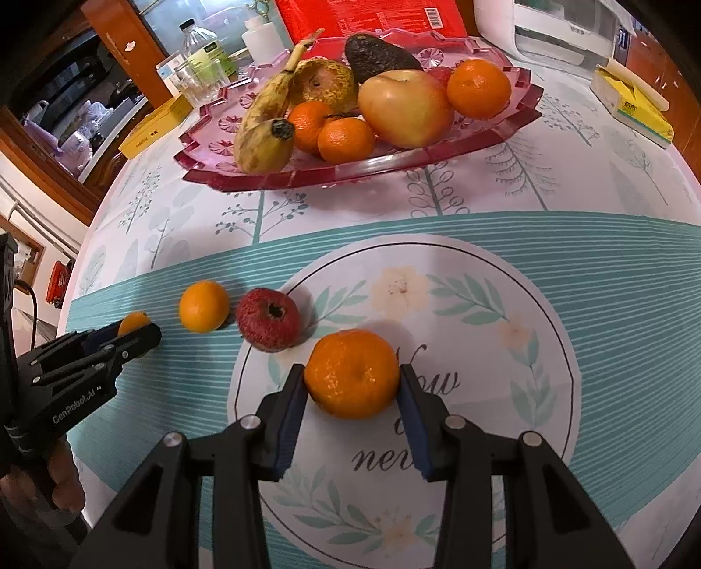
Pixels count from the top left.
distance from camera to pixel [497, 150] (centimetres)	17
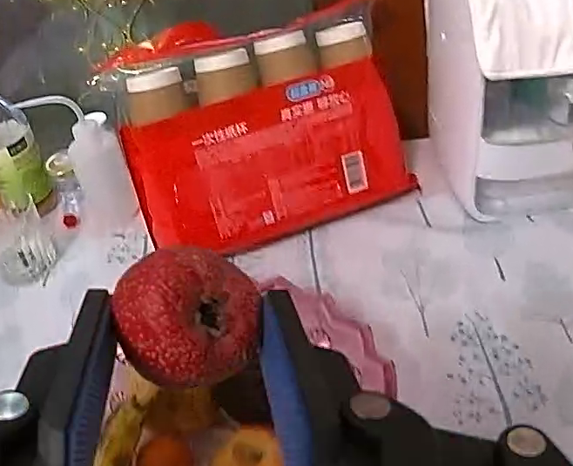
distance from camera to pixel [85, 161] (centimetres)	56
